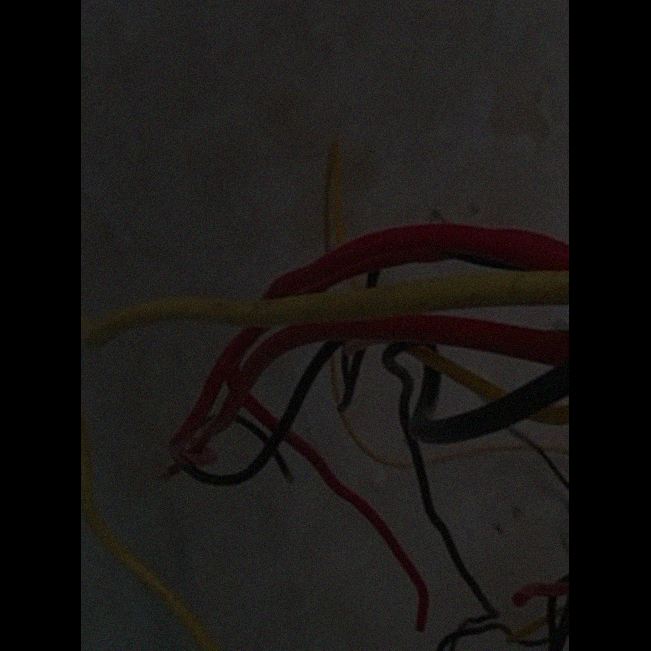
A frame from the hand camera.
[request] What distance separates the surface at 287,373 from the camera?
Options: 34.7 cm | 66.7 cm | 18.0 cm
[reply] 34.7 cm
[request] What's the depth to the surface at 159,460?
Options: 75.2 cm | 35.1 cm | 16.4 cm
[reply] 35.1 cm
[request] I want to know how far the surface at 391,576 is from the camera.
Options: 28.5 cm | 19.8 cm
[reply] 28.5 cm
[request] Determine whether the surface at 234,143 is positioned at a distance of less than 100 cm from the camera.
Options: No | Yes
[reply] Yes
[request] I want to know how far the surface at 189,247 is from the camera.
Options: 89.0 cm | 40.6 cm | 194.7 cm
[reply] 40.6 cm
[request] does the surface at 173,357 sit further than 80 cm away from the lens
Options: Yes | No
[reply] No
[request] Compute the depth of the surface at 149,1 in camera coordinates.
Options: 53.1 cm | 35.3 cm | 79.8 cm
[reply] 53.1 cm
